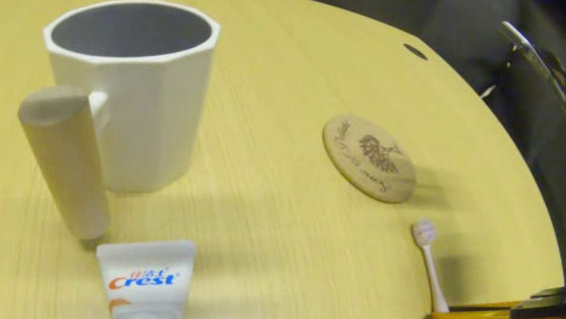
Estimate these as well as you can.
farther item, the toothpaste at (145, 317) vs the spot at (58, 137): The toothpaste at (145, 317)
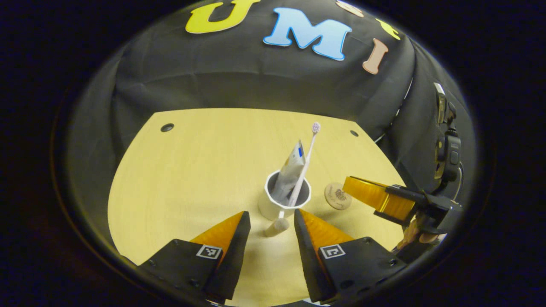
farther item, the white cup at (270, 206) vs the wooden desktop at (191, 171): The wooden desktop
